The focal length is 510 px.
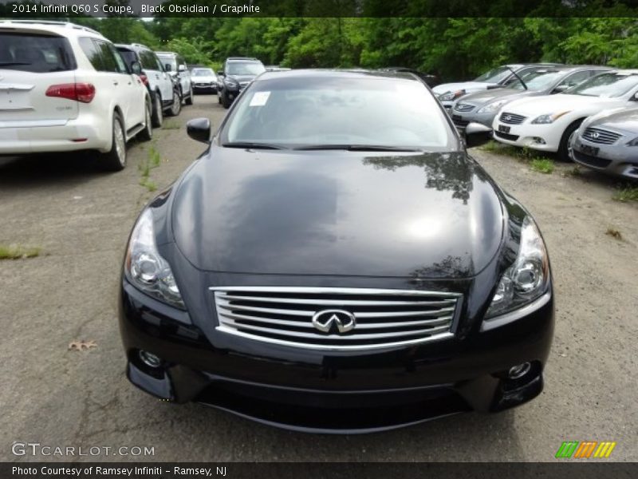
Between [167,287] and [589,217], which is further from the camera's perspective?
[589,217]

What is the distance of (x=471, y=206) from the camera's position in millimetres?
2328

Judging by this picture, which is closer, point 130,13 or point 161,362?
point 161,362

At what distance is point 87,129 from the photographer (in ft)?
18.4

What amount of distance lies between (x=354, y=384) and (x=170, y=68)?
1507 cm

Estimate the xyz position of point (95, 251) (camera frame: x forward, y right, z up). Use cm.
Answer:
(405, -178, -10)

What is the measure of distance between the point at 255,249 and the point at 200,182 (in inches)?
29.5

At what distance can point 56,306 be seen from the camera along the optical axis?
3.20 meters

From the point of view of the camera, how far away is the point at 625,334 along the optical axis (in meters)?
2.99

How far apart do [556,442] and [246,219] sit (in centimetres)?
163

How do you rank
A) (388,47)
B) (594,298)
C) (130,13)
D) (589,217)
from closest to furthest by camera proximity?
1. (594,298)
2. (589,217)
3. (388,47)
4. (130,13)

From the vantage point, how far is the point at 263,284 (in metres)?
1.85

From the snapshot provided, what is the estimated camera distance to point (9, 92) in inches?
207

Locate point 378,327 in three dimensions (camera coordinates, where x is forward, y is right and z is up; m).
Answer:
(1.82, 0.21, -0.31)

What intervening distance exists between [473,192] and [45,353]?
2368mm

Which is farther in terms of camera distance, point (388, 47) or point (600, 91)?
point (388, 47)

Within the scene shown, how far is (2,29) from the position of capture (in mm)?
5344

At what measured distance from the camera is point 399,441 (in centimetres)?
213

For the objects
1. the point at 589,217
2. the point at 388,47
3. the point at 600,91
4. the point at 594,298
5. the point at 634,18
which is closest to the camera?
the point at 594,298

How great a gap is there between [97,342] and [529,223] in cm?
233

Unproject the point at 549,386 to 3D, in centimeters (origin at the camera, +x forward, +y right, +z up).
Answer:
(250, 114, -72)

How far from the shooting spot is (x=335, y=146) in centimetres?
304

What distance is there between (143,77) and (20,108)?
437cm
